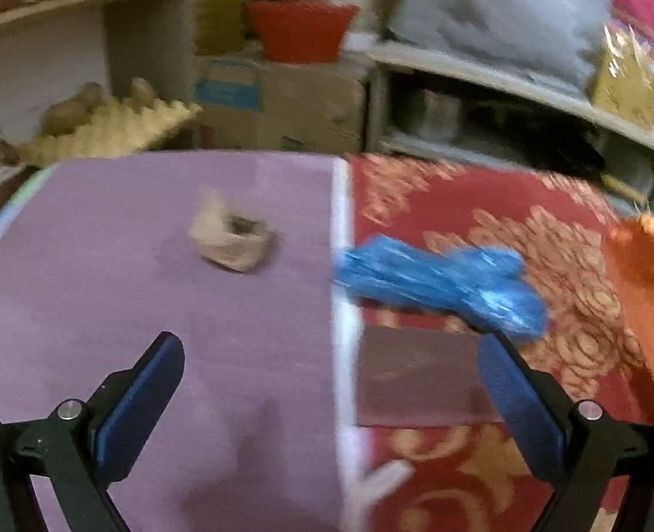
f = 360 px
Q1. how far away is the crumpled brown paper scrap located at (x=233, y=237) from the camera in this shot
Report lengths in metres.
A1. Somewhere near 0.222 metres.

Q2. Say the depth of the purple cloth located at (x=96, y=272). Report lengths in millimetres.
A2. It's roughly 229 millimetres from the lens.

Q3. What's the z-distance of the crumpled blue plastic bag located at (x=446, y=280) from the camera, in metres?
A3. That's 0.209 metres.

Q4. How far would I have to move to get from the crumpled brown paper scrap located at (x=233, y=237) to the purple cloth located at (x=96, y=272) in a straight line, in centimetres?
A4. Estimated: 11.5 centimetres.

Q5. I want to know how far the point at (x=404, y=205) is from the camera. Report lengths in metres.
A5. I'd estimate 0.305 metres.

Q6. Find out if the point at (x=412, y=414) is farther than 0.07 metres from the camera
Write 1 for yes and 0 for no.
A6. 1

